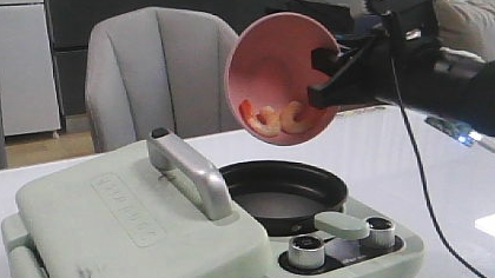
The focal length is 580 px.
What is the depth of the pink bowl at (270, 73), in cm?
57.1
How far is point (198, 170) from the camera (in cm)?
48.0
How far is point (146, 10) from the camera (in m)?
1.470
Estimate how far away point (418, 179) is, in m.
0.866
